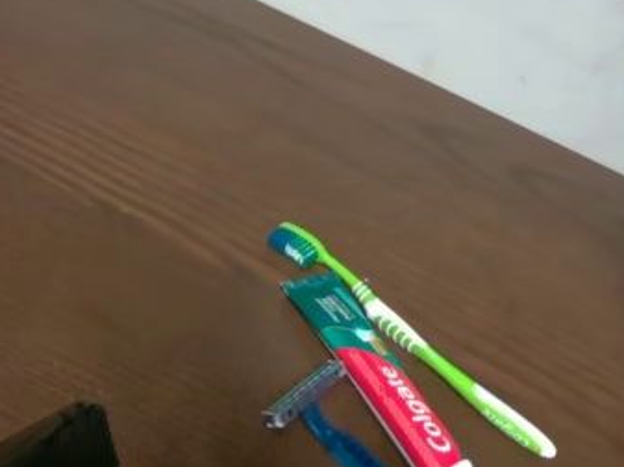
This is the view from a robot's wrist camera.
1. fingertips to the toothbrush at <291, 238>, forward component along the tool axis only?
0.224 m
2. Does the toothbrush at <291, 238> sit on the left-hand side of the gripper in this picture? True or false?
true
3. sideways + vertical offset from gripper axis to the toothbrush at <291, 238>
0.051 m left and 0.084 m down
